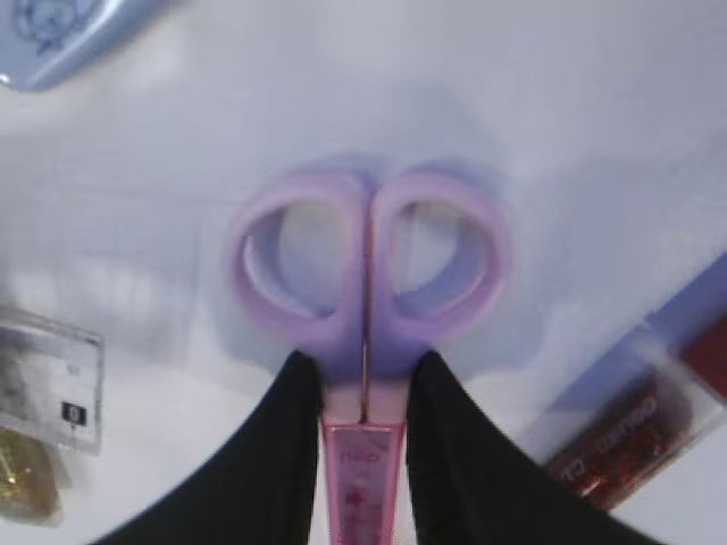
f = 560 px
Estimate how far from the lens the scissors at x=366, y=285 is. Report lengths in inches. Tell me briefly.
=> 4.2 inches.
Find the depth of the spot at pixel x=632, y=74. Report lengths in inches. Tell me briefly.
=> Estimated at 3.6 inches.
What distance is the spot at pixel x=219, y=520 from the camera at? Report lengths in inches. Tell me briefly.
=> Depth: 2.5 inches.
